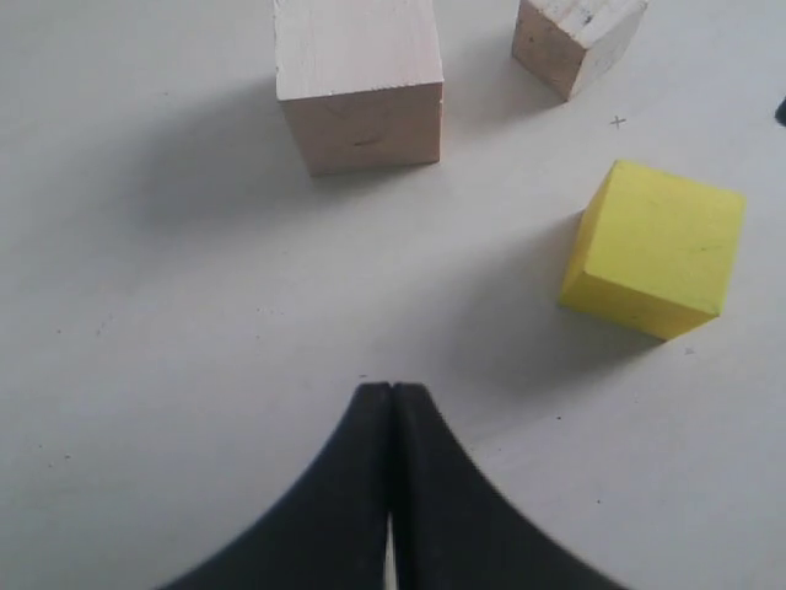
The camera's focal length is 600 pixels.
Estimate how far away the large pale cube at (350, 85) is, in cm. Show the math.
Real span ≈ 7.8 cm
Edges: (277, 88), (442, 82)
Span in the image = √((442 − 277)² + (88 − 82)²) = 165 px
Distance from the camera = focal length × real span ÷ span in the image = 600 × 7.8 ÷ 165 = 28.4 cm
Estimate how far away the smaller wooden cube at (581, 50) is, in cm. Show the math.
Real span ≈ 6.1 cm
Edges: (513, 50), (624, 50)
Span in the image = 624 − 513 = 111 px
Distance from the camera = focal length × real span ÷ span in the image = 600 × 6.1 ÷ 111 = 33.0 cm
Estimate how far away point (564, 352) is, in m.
0.315
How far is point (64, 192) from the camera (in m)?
0.367
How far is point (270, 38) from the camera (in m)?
0.387
